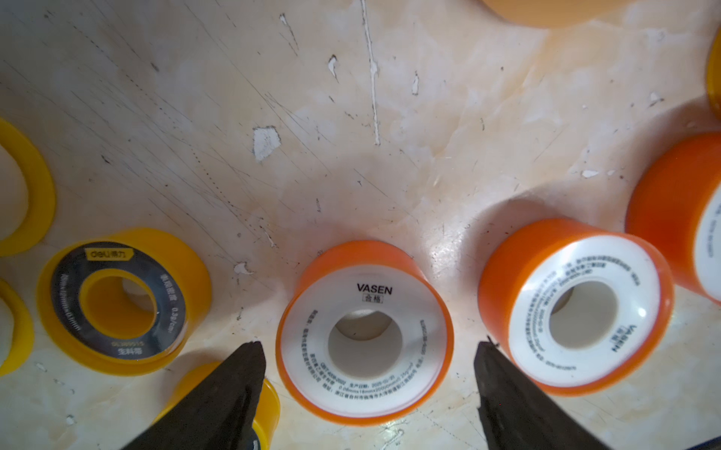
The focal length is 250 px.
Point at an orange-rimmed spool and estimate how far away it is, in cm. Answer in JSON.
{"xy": [359, 385], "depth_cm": 10.5}
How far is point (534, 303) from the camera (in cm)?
10.1
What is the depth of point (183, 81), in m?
0.096
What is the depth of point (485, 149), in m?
0.110
